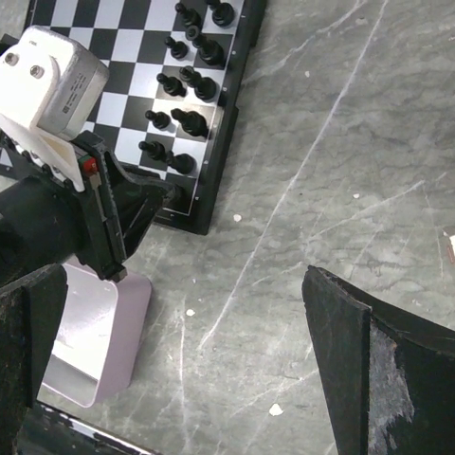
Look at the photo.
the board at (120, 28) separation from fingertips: 338 millimeters
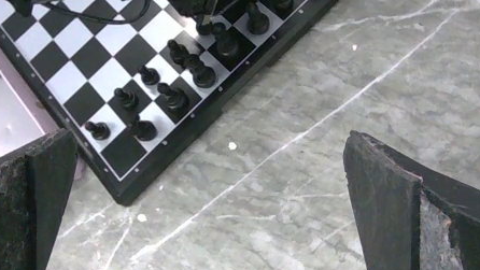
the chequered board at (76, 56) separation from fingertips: 322 millimeters
